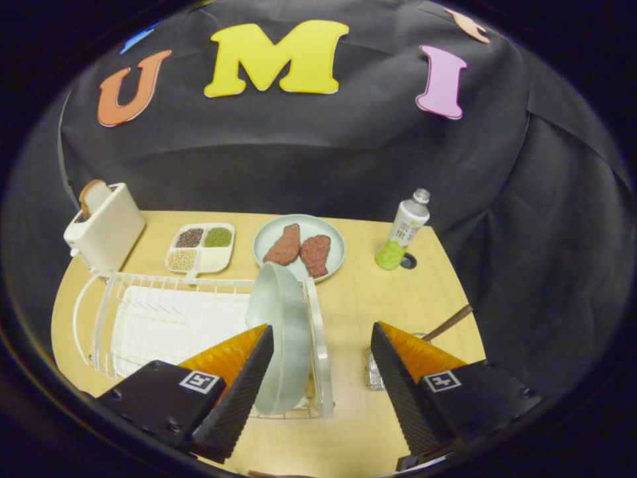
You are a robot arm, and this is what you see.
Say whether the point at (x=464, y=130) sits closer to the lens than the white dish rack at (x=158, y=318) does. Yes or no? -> no
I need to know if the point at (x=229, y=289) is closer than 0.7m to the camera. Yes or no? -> yes
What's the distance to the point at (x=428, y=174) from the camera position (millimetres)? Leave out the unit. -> 574
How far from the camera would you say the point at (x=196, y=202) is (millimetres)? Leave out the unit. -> 608
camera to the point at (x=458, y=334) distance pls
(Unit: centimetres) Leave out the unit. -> 33.7
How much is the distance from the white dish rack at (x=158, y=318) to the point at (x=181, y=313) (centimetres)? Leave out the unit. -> 5.8
